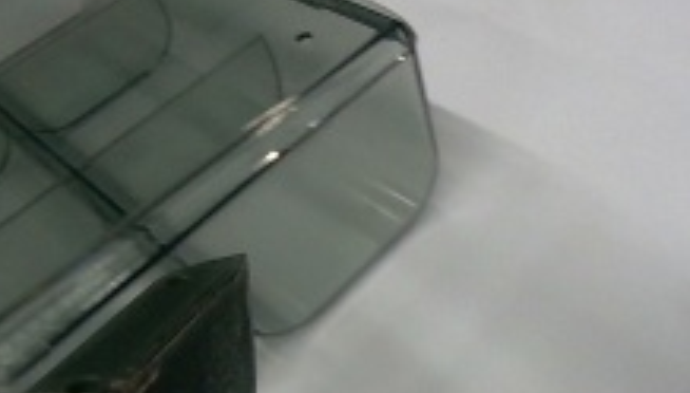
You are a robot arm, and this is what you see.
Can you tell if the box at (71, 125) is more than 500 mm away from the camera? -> no
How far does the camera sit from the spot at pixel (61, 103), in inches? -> That's 9.5 in.
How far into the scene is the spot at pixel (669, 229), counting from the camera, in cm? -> About 14.8 cm.
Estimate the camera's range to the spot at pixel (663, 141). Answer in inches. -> Approximately 6.5 in.
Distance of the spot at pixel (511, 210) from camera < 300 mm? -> yes
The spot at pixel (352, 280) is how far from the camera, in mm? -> Close to 162 mm.
